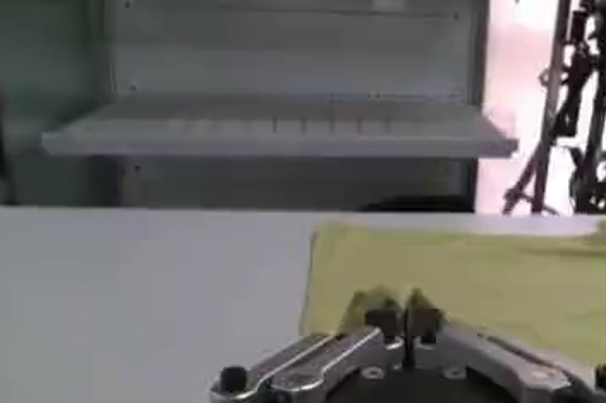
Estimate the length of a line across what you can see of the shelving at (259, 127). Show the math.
Real size: about 87.4 cm
Opposite edges: (62, 127), (496, 127)
Size in pixels = 496 - 62 = 434 px
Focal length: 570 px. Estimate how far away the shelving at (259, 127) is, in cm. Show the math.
Distance = focal length * real size / size in pixels = 570 * 87.4 / 434 = 114.8 cm
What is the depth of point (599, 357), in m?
0.368
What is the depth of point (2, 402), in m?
0.311
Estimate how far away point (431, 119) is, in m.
1.250
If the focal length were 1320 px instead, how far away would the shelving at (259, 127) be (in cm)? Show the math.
Distance = focal length * real size / size in pixels = 1320 * 87.4 / 434 = 265.8 cm
